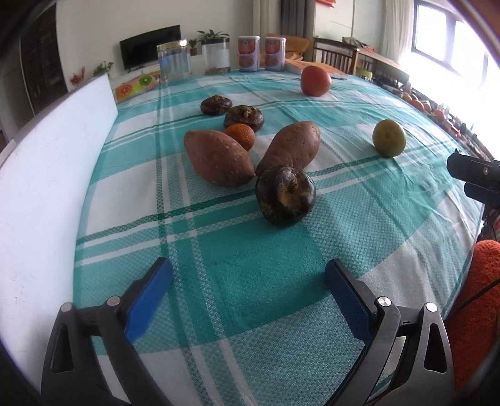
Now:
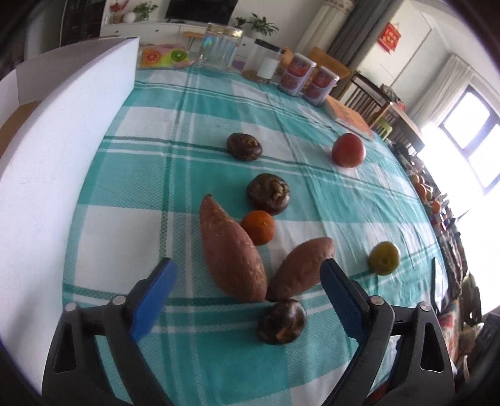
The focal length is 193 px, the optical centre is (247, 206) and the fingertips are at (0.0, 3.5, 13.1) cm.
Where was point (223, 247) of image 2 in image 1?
[199, 142]
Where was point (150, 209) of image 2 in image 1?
[147, 161]
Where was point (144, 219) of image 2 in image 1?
[143, 168]
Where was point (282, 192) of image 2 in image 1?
[251, 110]
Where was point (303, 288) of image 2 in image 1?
[293, 156]
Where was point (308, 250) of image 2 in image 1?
[285, 129]
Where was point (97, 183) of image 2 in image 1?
[104, 167]
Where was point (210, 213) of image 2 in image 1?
[189, 134]
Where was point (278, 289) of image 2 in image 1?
[265, 160]
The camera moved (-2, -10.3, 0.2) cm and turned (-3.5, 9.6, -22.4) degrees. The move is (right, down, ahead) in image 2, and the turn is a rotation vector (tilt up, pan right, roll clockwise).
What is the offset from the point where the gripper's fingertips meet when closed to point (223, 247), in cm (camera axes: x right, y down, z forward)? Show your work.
Match in image 1: (199, 142)
Lens distortion: small
Without the rotation = (199, 142) rotated by (3.5, -9.6, 22.4) degrees = (195, 104)
Parallax in y = 104 - 247 = -143 px
Pixels from centre = 104 - 206 = -102 px
Depth = (focal length × move down - pixels from centre × move ahead) / parallax = (193 × (-10.3) - (-102) × 0.2) / (-143) = (-1987.9 - (-20.4)) / (-143) = -1967.5 / (-143) = 13.8 cm
Right of the camera = (x - centre x) × depth / focal length = (223 - 247) × 13.8 / 193 = -1.7 cm
Down from the camera = (y - centre y) × depth / focal length = (247 - 206) × 13.8 / 193 = 2.9 cm
Offset = (right, down, depth) - fingertips = (-1.7, 2.9, 13.8) - (0.0, 3.5, 13.1) = (-1.7, -0.6, 0.7) cm
Between the fingers? maybe
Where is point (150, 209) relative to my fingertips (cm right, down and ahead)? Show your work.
Match in image 1: (147, 161)
Lens distortion: too large to triangulate
Depth ≈ 15.8 cm
Right of the camera ≈ -8.7 cm
Down from the camera ≈ 0.3 cm
Offset = (right, down, depth) - fingertips = (-8.7, 0.3, 15.8) - (0.0, 3.5, 13.1) = (-8.7, -3.2, 2.7) cm
Between the fingers? no
